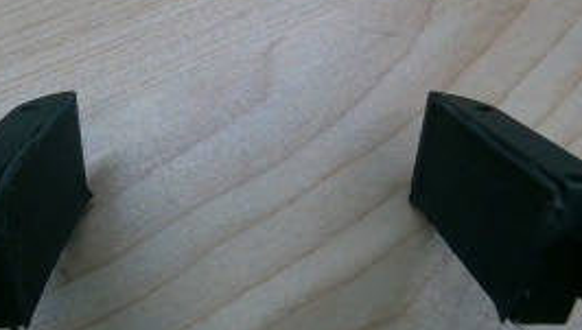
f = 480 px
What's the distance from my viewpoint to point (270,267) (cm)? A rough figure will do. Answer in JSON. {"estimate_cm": 10}
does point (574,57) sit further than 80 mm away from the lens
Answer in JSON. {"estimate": true}
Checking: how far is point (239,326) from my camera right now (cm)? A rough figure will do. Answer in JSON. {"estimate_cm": 9}
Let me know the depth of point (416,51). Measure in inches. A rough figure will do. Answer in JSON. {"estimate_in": 5}
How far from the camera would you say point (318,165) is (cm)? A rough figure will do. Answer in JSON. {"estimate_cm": 11}
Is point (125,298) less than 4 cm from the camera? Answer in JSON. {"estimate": false}
